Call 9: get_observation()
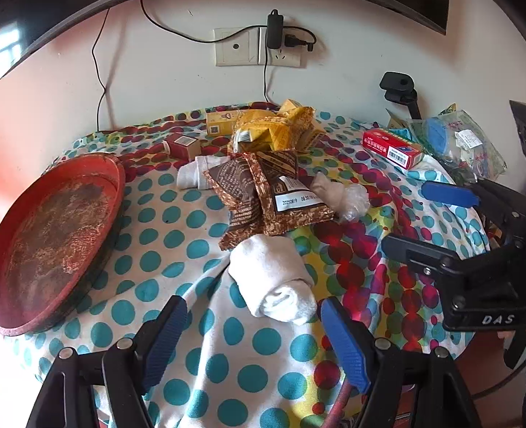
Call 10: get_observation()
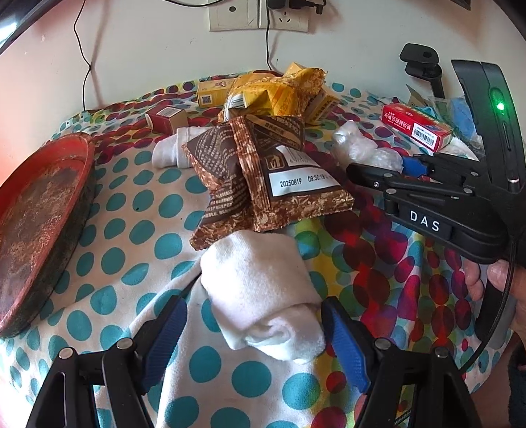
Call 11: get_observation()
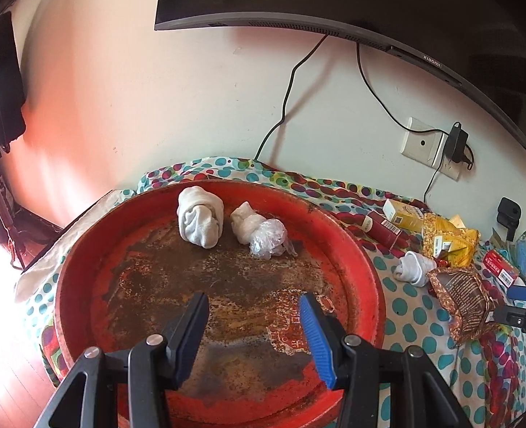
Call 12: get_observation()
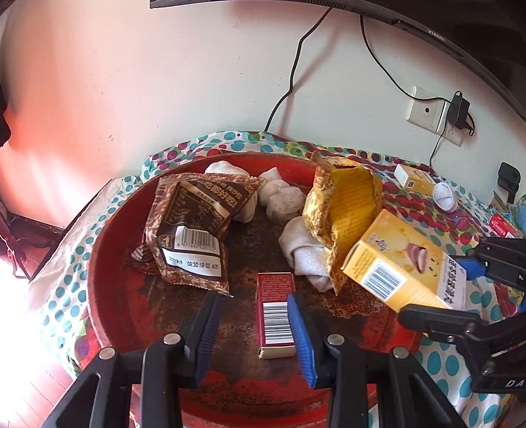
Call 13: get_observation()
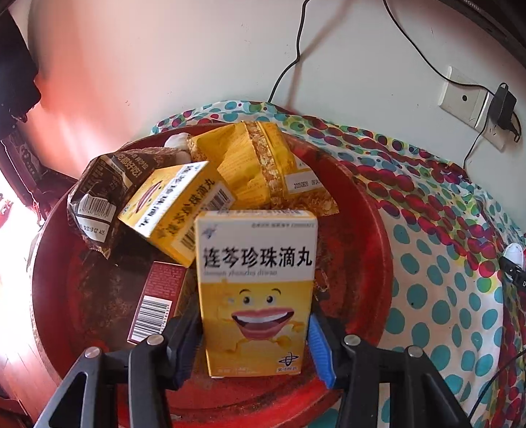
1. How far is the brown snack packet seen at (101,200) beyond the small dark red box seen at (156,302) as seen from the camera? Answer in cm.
2
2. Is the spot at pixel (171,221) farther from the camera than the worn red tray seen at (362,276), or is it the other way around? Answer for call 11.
spot at pixel (171,221)
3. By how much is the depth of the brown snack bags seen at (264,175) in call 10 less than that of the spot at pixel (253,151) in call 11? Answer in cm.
35
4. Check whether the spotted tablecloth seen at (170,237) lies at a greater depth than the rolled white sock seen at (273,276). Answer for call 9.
Yep.
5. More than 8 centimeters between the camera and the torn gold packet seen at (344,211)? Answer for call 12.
Yep.
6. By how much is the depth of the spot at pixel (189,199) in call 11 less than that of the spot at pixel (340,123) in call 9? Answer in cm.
21
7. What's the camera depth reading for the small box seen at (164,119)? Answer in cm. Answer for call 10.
25
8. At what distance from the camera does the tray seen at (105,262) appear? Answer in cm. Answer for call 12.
16
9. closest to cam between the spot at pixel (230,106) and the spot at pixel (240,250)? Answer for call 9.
spot at pixel (240,250)
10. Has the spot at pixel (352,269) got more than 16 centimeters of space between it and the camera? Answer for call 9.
Yep.
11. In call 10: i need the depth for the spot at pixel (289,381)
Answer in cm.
11
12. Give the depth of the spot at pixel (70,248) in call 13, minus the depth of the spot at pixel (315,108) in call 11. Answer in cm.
-23
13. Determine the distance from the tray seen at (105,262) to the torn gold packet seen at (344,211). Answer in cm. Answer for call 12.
21
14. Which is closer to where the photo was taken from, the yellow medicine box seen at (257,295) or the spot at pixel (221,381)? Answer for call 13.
yellow medicine box seen at (257,295)
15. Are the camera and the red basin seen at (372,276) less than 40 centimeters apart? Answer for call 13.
Yep.
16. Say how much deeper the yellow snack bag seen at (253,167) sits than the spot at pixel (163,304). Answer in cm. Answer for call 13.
4
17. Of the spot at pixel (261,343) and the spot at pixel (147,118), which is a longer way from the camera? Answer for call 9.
spot at pixel (147,118)
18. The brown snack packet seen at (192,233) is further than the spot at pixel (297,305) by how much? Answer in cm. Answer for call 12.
6
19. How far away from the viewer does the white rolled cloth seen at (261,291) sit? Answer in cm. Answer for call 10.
10
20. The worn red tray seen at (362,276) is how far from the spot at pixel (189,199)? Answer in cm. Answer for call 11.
22
